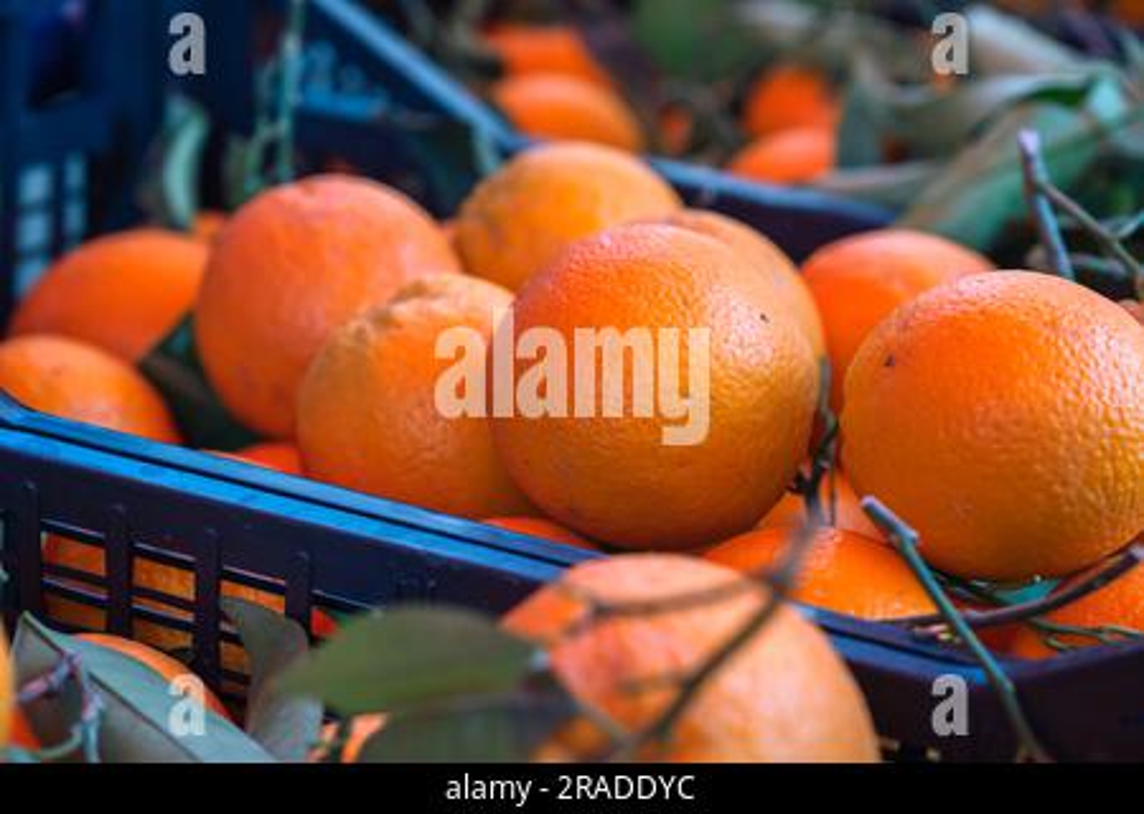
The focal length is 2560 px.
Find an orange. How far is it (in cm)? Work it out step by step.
Position in the image: (667, 644)
Edges: (512, 611), (873, 728)
Span in pixels = √((873 - 512)² + (728 - 611)²) = 379 px
True span ≈ 7.8 cm
Depth = focal length × true span / span in pixels = 2560 × 7.8 / 379 = 52.7 cm
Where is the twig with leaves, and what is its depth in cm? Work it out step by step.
Position in the image: (959, 627)
Edges: (868, 497), (1048, 761)
Span in pixels = √((1048 - 868)² + (761 - 497)²) = 320 px
True span ≈ 7.4 cm
Depth = focal length × true span / span in pixels = 2560 × 7.4 / 320 = 59.2 cm
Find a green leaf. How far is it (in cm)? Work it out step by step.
Position in the image: (413, 660)
Edges: (283, 677), (532, 647)
Span in pixels = √((532 - 283)² + (677 - 647)²) = 251 px
True span ≈ 4.9 cm
Depth = focal length × true span / span in pixels = 2560 × 4.9 / 251 = 50.0 cm
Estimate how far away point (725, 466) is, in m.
0.666
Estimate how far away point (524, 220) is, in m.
0.856
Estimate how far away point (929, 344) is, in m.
0.648
